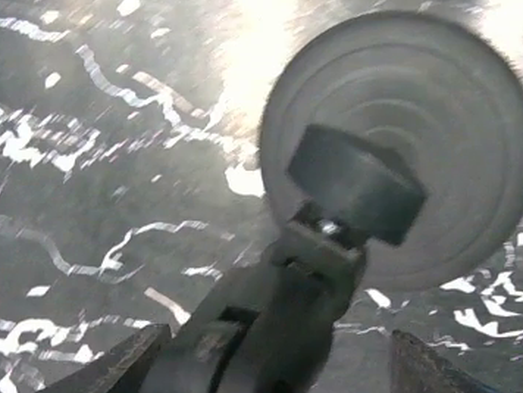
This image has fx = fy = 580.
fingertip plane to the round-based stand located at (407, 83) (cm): 13.6
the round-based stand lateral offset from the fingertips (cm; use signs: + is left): -5.2
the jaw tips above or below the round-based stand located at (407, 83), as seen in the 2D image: below
